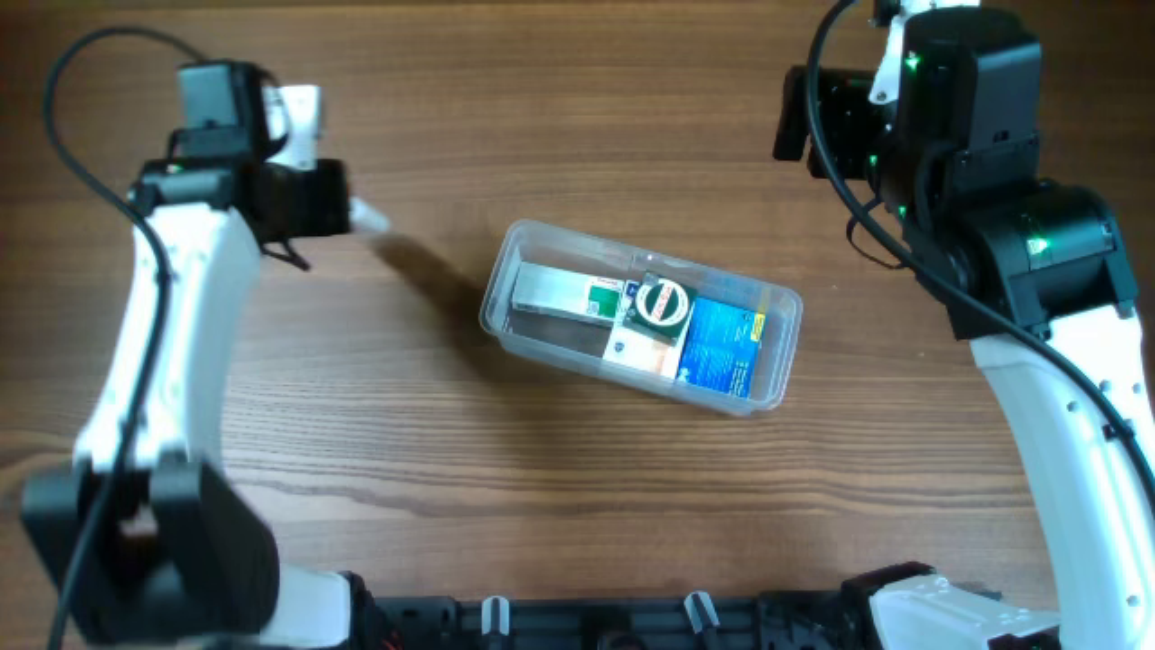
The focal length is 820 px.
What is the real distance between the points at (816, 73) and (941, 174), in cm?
13.3
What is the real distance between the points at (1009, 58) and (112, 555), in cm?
52.8
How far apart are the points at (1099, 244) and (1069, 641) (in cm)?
19.9
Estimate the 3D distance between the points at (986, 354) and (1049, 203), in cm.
8.0
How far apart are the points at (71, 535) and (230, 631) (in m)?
0.102
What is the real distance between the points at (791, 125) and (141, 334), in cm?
42.8
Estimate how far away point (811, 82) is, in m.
0.545
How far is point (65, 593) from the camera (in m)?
0.428
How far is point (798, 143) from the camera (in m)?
0.577
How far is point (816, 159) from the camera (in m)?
0.556
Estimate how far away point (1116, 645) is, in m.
0.382
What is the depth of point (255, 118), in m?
0.614
